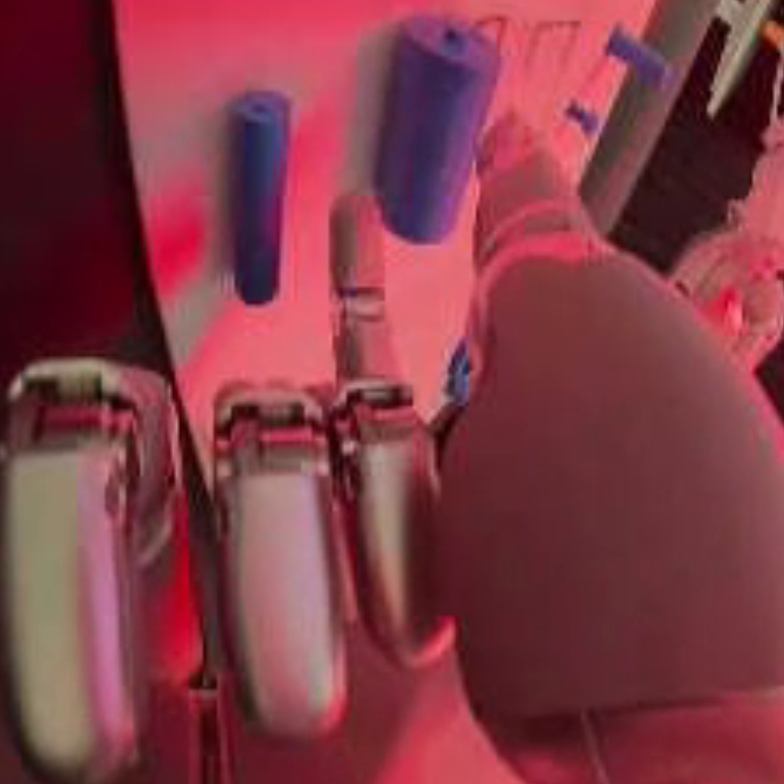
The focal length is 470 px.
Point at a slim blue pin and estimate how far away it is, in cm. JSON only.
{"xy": [260, 190], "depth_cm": 10.6}
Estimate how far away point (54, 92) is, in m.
0.070
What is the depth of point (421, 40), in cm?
13.0
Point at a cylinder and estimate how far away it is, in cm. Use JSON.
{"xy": [432, 127], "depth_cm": 14.1}
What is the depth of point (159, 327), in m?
0.123
